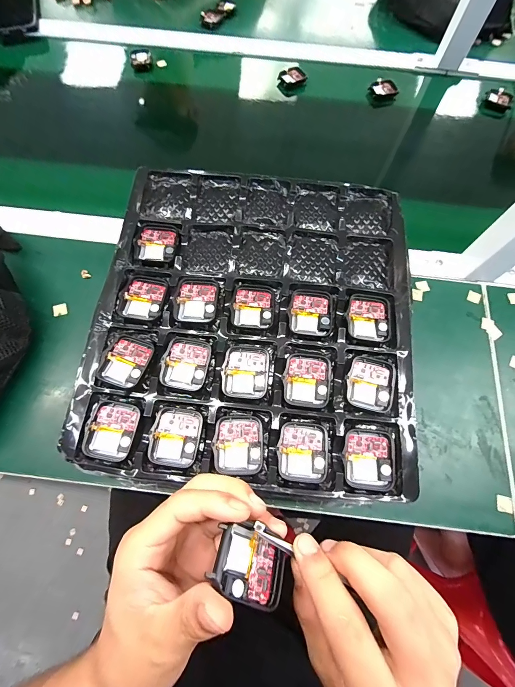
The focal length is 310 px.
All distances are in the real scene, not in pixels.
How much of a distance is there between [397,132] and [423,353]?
55.9 centimetres

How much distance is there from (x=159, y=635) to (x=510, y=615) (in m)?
0.590

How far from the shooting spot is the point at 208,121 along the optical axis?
3.735 feet

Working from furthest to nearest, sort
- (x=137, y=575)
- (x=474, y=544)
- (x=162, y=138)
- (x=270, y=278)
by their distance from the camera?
(x=162, y=138) > (x=474, y=544) > (x=270, y=278) > (x=137, y=575)

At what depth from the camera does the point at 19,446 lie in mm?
351

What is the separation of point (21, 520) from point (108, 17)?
51.66 inches

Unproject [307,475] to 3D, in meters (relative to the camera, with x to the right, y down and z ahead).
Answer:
(0.038, 0.100, 0.233)

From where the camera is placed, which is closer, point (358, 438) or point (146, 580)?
point (146, 580)

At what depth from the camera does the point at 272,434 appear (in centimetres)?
24.6

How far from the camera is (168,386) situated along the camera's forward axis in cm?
25.1

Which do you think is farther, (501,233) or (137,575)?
(501,233)

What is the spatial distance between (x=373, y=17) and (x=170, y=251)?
84.6 cm

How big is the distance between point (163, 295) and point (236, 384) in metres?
0.103

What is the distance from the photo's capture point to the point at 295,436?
24.2 centimetres

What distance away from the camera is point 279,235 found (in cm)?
29.8

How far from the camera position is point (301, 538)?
18.2 cm

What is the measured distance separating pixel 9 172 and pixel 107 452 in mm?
552

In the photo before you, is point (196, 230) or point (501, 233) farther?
point (501, 233)

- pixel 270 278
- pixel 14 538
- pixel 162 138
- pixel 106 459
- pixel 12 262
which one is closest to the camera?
pixel 106 459

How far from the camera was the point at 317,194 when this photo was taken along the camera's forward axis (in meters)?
0.317

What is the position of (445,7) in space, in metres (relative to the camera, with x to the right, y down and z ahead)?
(0.337, -0.602, 0.551)

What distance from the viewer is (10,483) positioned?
0.953 metres

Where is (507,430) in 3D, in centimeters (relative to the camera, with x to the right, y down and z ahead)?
(28.6, 10.0, 35.3)
